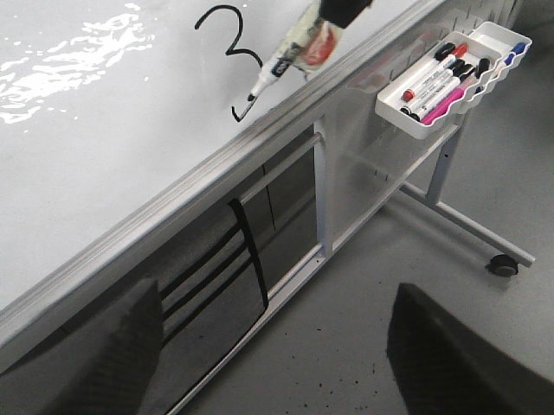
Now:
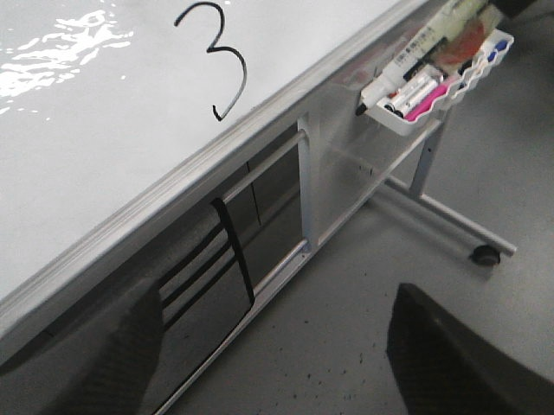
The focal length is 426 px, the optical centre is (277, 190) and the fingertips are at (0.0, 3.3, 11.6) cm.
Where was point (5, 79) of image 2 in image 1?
[36, 80]
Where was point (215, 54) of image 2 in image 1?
[233, 57]
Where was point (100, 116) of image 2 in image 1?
[124, 116]
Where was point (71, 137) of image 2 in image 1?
[97, 136]
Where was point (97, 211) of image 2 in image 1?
[119, 208]
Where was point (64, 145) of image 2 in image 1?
[90, 143]
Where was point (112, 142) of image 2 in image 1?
[135, 141]
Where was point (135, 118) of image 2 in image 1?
[157, 118]
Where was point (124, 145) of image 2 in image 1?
[146, 144]
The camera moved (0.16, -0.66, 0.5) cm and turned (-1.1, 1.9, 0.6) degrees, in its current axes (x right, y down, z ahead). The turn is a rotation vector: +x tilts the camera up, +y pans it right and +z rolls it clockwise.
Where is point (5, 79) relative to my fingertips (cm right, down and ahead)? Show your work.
Match in image 1: (36, 80)
Lens distortion: small
Without the rotation = (36, 80) rotated by (1.1, -1.9, -0.6) degrees = (14, 72)
Shift in x = 14 - 5 = 9 px, too small to triangulate
Depth by eye ≈ 25.9 cm
Right of the camera ≈ -16.3 cm
Down from the camera ≈ -6.6 cm
Offset = (right, down, depth) - fingertips = (-16.3, -6.6, 25.9) - (0.0, 3.3, 11.6) = (-16.3, -9.9, 14.3) cm
Between the fingers? no
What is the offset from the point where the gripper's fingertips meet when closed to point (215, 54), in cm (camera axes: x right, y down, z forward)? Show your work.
Match in image 1: (233, 57)
Lens distortion: small
Without the rotation = (233, 57) rotated by (1.1, -1.9, -0.6) degrees = (217, 48)
Shift in y = 48 - 54 = -6 px, too small to triangulate
Depth by eye ≈ 33.4 cm
Right of the camera = (x - centre x) × depth / focal length = (215 - 277) × 33.4 / 426 = -4.9 cm
Down from the camera = (y - centre y) × depth / focal length = (54 - 190) × 33.4 / 426 = -10.7 cm
Offset = (right, down, depth) - fingertips = (-4.9, -10.7, 33.4) - (0.0, 3.3, 11.6) = (-4.9, -14.0, 21.8) cm
Between the fingers? no
